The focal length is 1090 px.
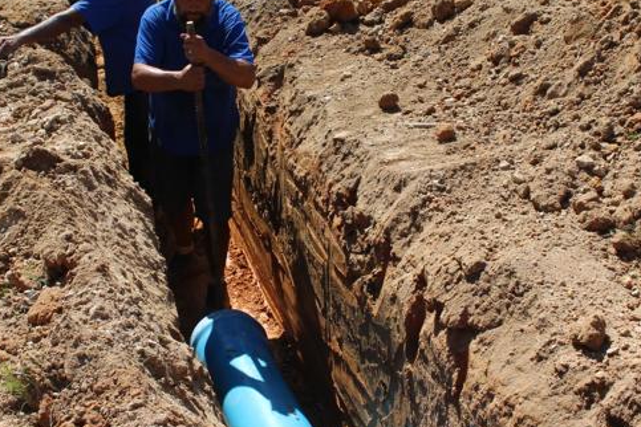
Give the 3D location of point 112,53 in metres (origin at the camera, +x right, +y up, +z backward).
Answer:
(-1.19, 0.91, -6.16)

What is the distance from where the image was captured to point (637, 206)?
4.47 meters

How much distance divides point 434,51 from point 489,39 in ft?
1.17

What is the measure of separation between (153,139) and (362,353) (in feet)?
5.67

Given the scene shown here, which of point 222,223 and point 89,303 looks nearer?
point 89,303

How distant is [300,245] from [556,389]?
251 cm

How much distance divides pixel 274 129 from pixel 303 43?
666mm

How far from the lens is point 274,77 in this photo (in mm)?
6852

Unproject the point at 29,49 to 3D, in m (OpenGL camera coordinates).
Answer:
(-1.78, 1.00, -6.59)

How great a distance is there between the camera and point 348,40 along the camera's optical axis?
677 cm

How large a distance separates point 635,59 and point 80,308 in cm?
274

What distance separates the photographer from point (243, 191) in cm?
760

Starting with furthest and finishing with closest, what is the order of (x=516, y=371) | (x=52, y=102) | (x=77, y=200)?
1. (x=52, y=102)
2. (x=77, y=200)
3. (x=516, y=371)

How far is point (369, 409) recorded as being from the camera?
5356 mm

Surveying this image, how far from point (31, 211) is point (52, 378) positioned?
1.08 m

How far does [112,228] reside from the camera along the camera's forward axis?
5.01 meters

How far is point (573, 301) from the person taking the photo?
165 inches

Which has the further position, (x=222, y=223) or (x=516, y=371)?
(x=222, y=223)

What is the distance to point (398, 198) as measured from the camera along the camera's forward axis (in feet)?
17.0

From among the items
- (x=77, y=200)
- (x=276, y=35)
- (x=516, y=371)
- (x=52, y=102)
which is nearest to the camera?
(x=516, y=371)

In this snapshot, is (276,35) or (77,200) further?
(276,35)

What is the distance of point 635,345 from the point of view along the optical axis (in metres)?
3.94

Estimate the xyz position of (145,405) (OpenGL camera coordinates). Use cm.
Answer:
(-61, -66, -381)
